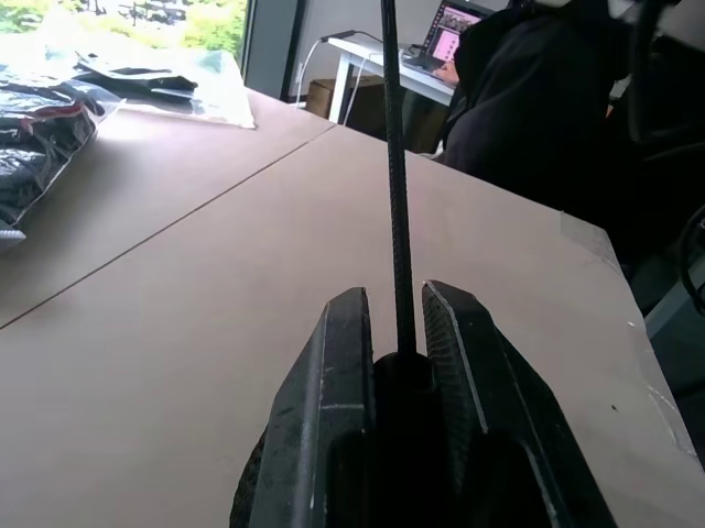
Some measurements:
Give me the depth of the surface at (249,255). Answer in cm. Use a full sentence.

The surface at (249,255) sits 32.6 cm from the camera.

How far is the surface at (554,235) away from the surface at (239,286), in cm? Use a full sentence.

A string stretched from the surface at (554,235) to the surface at (239,286) would measure 36.9 cm.

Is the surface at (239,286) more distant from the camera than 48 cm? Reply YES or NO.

NO

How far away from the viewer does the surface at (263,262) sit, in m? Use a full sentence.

The depth of the surface at (263,262) is 0.323 m.

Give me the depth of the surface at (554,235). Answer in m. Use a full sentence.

The surface at (554,235) has a depth from the camera of 0.494 m.

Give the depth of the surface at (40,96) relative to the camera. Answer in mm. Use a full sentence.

The camera is separated from the surface at (40,96) by 339 mm.

